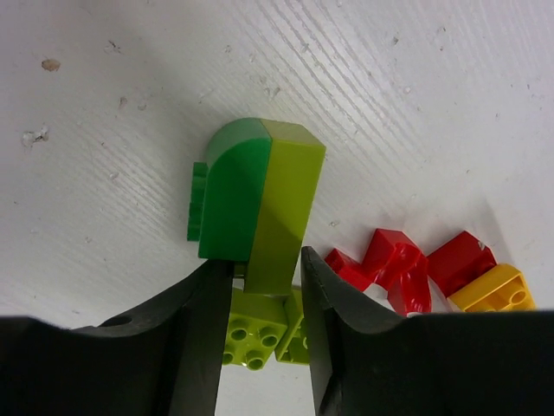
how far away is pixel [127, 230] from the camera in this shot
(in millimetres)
147 mm

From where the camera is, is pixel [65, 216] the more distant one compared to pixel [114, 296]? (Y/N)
N

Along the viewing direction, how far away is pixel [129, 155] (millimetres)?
133 mm

